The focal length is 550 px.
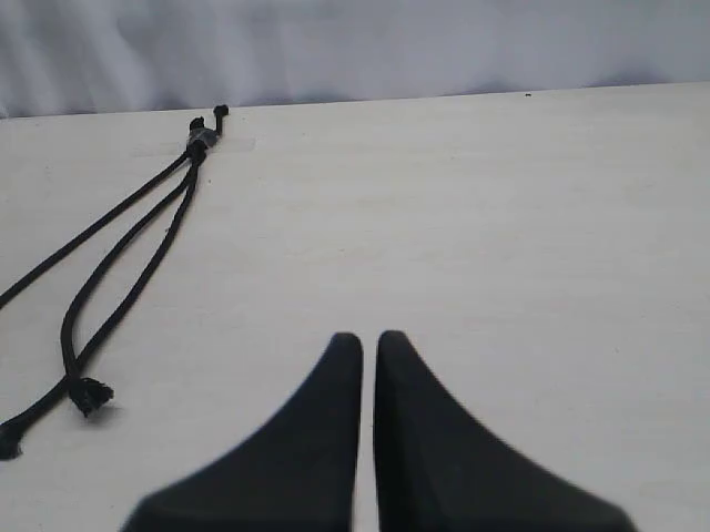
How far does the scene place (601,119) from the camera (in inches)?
23.92

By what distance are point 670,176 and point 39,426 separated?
1.740 ft

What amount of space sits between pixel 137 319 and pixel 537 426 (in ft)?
0.907

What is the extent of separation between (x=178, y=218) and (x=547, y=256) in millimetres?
319

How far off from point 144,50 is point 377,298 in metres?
0.495

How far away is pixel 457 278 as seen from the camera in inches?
15.96

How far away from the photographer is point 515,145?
0.571 m

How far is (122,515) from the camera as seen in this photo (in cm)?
27.8

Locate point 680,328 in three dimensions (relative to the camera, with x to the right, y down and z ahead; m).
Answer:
(0.208, 0.054, 0.351)

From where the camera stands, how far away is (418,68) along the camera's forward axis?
26.93 inches

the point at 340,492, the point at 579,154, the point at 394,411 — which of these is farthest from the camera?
the point at 579,154

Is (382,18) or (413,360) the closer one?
(413,360)

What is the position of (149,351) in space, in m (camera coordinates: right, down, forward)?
(-0.137, 0.073, 0.369)

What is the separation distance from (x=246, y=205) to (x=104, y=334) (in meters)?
0.180

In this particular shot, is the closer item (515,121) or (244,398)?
(244,398)

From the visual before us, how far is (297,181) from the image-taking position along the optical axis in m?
0.545

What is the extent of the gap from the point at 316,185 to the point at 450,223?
0.472ft

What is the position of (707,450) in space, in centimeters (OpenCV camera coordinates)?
(18.1, 10.6, 28.2)

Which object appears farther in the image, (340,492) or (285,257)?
(285,257)

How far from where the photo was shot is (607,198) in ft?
1.567

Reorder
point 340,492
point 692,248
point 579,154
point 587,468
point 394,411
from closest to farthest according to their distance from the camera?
1. point 340,492
2. point 394,411
3. point 587,468
4. point 692,248
5. point 579,154

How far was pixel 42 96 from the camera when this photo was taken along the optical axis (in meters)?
0.738

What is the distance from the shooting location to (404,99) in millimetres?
700
